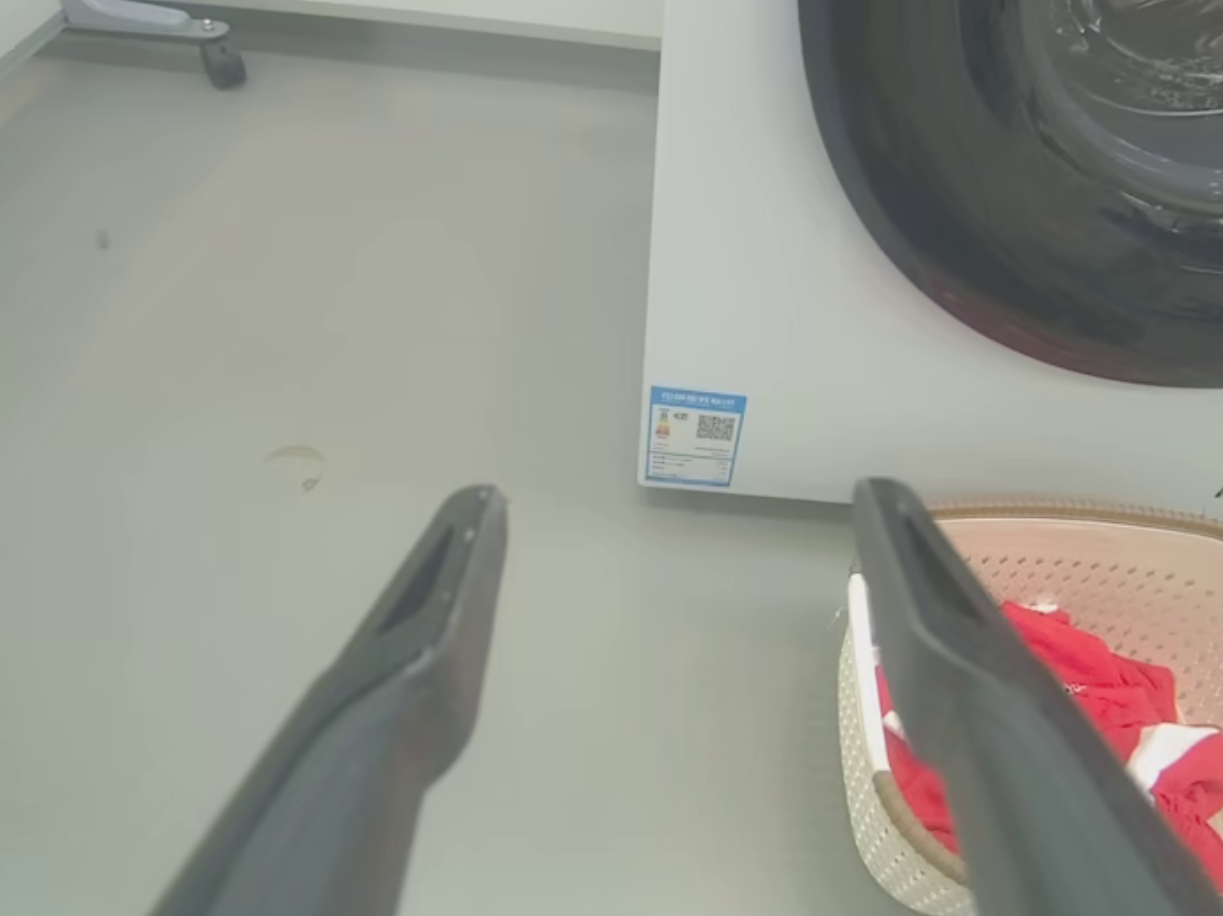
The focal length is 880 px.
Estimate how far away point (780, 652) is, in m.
0.635
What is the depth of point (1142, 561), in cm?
57.7
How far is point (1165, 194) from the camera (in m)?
0.453
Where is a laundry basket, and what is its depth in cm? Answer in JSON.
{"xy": [1181, 588], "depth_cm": 58.3}
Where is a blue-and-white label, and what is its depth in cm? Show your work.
Position in the image: (691, 416)
Edge pixels: (648, 434), (739, 443)
Size in pixels = sqrt((739 - 648)**2 + (443 - 434)**2) = 91 px
Actual size ~ 6.7 cm
Depth = focal length * actual size / size in pixels = 880 * 6.7 / 91 = 64.8 cm
